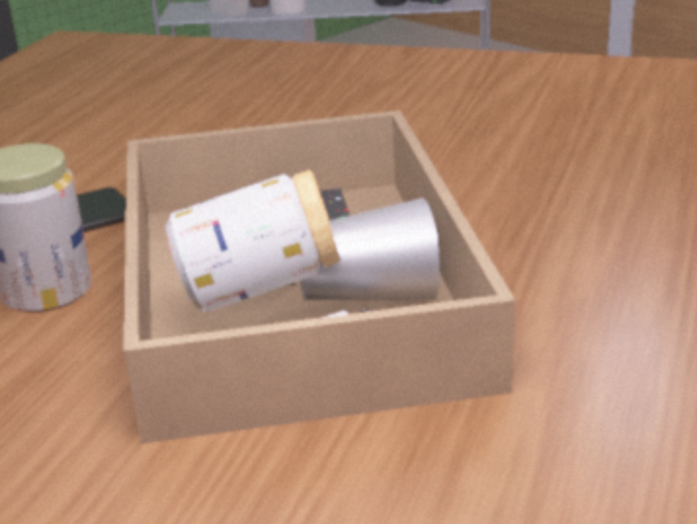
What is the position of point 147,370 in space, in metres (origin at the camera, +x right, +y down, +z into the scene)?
(-0.132, 0.071, 0.725)

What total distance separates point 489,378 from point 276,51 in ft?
2.825

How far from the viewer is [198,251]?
0.779m

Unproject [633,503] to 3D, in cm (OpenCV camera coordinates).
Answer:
(17.2, 14.6, 67.2)

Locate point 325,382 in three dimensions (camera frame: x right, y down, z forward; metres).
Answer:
(-0.016, 0.081, 0.752)

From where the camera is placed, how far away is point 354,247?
85.1 cm

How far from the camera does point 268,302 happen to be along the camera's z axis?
2.984 feet

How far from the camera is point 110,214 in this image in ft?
3.502

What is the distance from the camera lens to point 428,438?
2.425ft

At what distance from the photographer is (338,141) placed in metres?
1.075

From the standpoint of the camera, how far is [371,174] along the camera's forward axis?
1.096 metres

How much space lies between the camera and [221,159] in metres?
1.064

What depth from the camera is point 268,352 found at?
2.409ft
